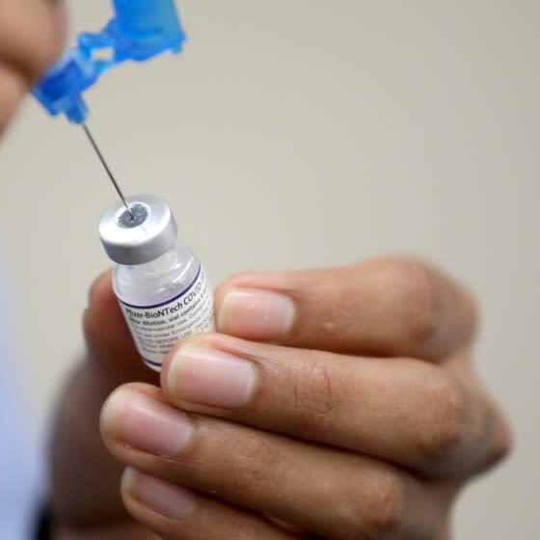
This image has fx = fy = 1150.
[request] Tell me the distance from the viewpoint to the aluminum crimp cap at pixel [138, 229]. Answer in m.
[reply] 0.196 m
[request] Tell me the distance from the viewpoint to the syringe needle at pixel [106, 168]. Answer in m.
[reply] 0.203 m
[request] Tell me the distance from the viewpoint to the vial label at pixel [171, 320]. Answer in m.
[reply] 0.202 m
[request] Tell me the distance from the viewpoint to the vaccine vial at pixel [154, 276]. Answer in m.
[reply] 0.202 m
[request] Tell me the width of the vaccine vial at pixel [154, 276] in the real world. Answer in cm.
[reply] 1.6 cm
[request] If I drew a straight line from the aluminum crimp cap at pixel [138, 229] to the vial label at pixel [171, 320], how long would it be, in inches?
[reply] 0.7 in
